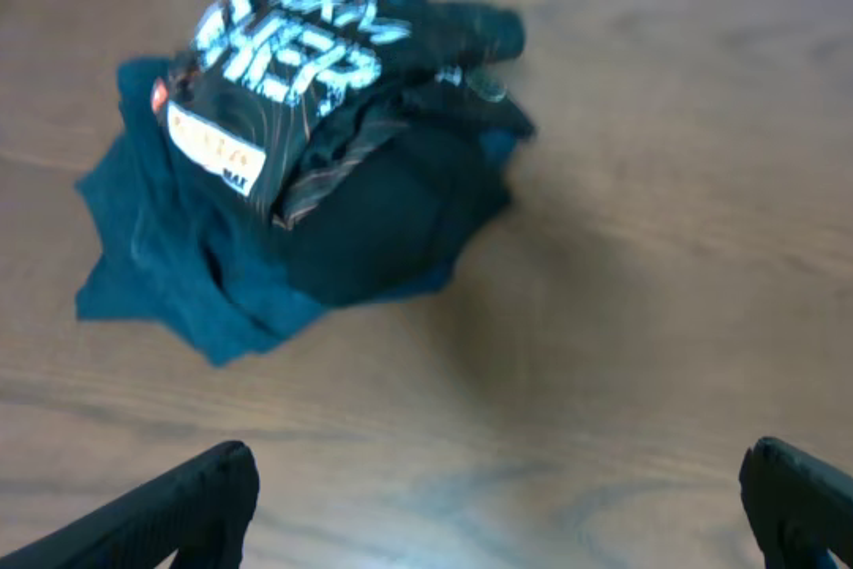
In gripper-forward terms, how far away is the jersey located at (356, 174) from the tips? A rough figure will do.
Approx. 23 cm.
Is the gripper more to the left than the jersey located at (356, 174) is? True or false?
False.
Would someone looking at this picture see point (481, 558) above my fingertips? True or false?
False.
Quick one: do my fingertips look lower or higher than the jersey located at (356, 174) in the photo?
Lower.
